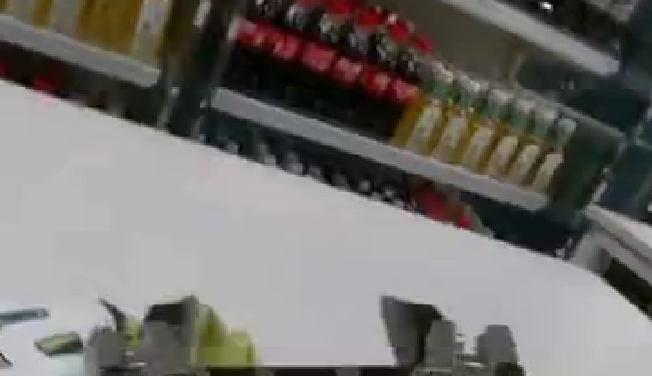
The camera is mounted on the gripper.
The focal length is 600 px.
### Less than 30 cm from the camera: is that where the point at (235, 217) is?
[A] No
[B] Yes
[A] No

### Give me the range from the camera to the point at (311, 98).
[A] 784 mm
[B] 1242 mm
[B] 1242 mm

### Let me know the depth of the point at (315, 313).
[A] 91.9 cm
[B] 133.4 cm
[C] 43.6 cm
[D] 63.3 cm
[C] 43.6 cm

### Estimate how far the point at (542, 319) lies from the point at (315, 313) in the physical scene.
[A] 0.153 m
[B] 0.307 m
[B] 0.307 m

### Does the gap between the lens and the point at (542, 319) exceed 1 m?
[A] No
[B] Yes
[A] No

